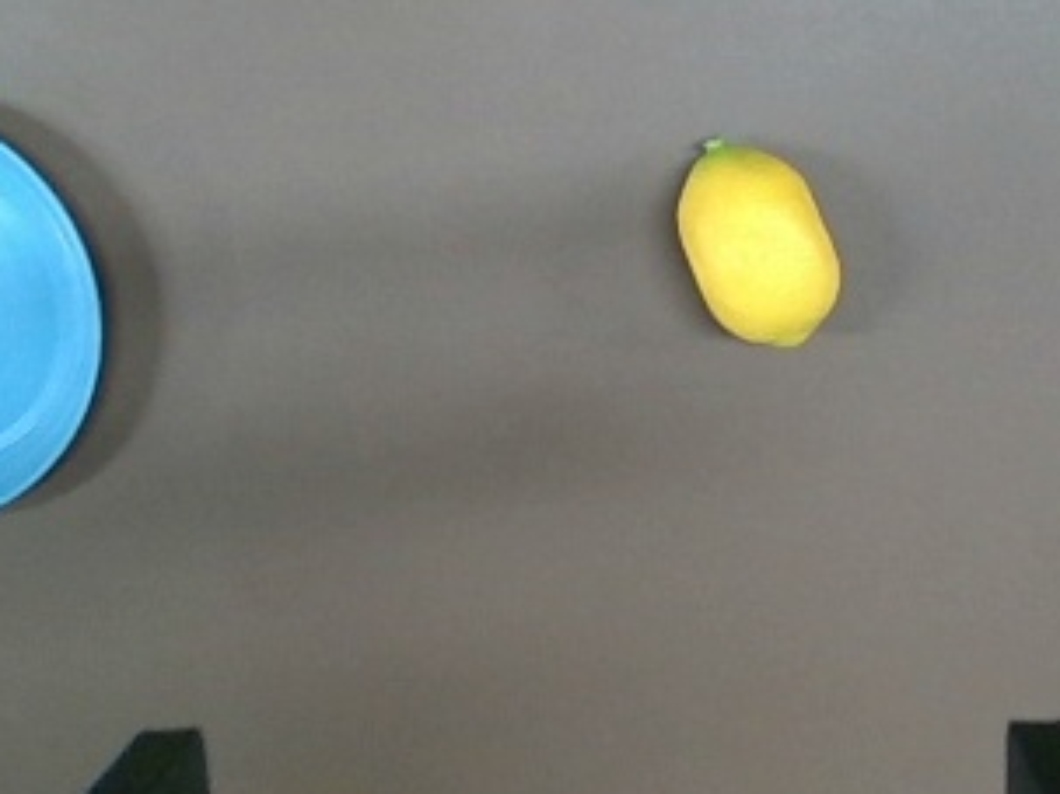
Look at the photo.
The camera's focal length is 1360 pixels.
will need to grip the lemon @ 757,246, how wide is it Around 0.056 m, I'd say.
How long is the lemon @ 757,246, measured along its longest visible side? Maybe 0.094 m.
